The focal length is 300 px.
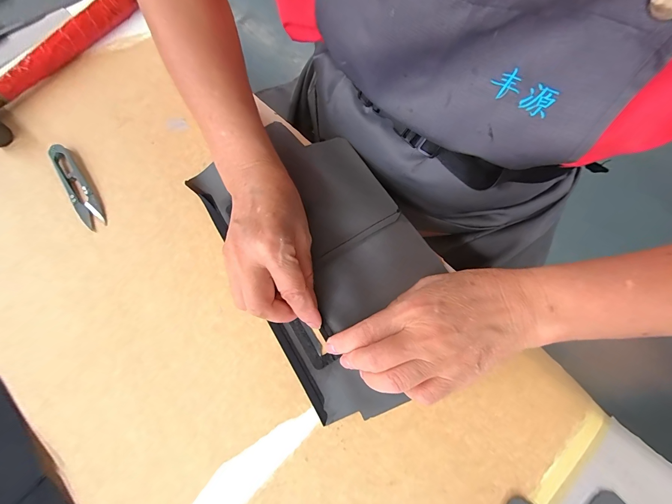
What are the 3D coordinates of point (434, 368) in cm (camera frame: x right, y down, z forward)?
(7.0, 8.3, 21.4)

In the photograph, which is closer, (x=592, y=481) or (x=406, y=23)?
(x=406, y=23)

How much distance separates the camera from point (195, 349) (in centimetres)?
26.8

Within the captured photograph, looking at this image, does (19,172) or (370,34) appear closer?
(370,34)

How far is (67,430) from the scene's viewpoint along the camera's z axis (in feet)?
0.82

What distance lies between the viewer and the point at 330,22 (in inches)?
8.61

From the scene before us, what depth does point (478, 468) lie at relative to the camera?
0.24 meters

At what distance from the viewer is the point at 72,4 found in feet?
1.22

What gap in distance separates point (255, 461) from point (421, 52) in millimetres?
322

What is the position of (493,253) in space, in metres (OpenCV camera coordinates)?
(0.204, 0.002, 0.389)

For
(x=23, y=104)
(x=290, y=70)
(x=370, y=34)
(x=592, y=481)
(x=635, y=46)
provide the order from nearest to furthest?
(x=635, y=46), (x=370, y=34), (x=592, y=481), (x=23, y=104), (x=290, y=70)

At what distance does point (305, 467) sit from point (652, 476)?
27.1cm

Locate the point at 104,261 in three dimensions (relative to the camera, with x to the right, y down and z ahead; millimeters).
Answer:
(-224, 9, 290)

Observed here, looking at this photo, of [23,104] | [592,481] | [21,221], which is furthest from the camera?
[23,104]

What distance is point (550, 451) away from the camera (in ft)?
0.79

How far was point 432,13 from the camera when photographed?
6.45 inches

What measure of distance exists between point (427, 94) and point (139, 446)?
35.9 cm

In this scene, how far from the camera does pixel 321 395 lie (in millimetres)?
254

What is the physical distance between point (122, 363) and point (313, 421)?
175 mm

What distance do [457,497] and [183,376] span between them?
243mm

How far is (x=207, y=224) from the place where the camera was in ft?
0.97

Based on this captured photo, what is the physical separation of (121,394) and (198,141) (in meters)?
0.25

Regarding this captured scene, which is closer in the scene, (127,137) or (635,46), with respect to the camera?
(635,46)
